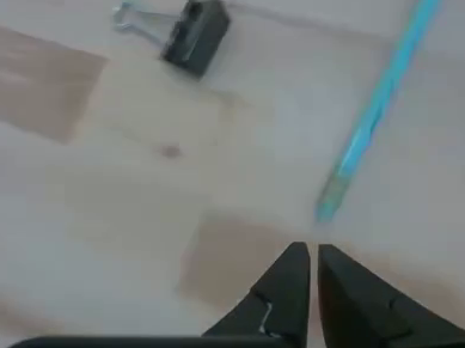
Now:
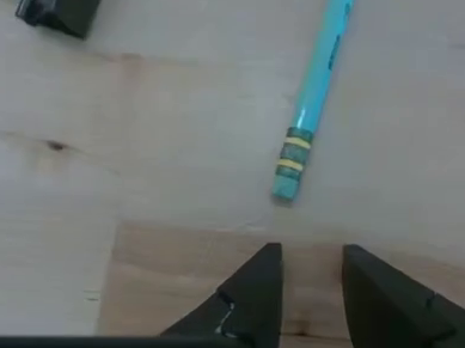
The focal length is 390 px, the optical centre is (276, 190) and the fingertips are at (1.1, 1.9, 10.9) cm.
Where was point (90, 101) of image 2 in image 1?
[199, 123]
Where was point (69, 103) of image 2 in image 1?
[185, 123]
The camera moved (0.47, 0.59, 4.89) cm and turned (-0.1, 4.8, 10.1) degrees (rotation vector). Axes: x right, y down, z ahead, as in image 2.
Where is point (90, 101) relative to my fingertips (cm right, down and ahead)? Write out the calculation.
Same point in image 1: (199, 123)
Lens distortion: small
Without the rotation = (199, 123) rotated by (0.1, -4.8, -10.1) degrees = (154, 139)
Parallax in x = 154 - 90 = 64 px
Pixels from centre = 154 - 276 = -122 px
Depth = (focal length × move right - pixels from centre × move ahead) / parallax = (390 × 0.47 - (-122) × 4.89) / 64 = (183.3 - (-596.58)) / 64 = 779.88 / 64 = 12.2 cm
Right of the camera = (x - centre x) × depth / focal length = (90 - 276) × 12.2 / 390 = -5.8 cm
Down from the camera = (y - centre y) × depth / focal length = (101 - 190) × 12.2 / 390 = -2.8 cm
From the fingertips = (right, down, depth) - fingertips = (-5.8, -2.8, 12.2) - (1.1, 1.9, 10.9) = (-6.9, -4.7, 1.3) cm
Would the fingertips close on that exact spot? no
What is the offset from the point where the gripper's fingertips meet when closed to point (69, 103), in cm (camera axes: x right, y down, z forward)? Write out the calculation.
Same point in image 1: (185, 123)
Lens distortion: small
Without the rotation = (185, 123) rotated by (0.1, -4.8, -10.1) degrees = (139, 141)
Parallax in x = 139 - 69 = 70 px
Pixels from centre = 139 - 276 = -137 px
Depth = (focal length × move right - pixels from centre × move ahead) / parallax = (390 × 0.47 - (-137) × 4.89) / 70 = (183.3 - (-669.93)) / 70 = 853.23 / 70 = 12.2 cm
Right of the camera = (x - centre x) × depth / focal length = (69 - 276) × 12.2 / 390 = -6.5 cm
Down from the camera = (y - centre y) × depth / focal length = (103 - 190) × 12.2 / 390 = -2.7 cm
From the fingertips = (right, down, depth) - fingertips = (-6.5, -2.7, 12.2) - (1.1, 1.9, 10.9) = (-7.6, -4.6, 1.3) cm
Would the fingertips close on that exact spot? no
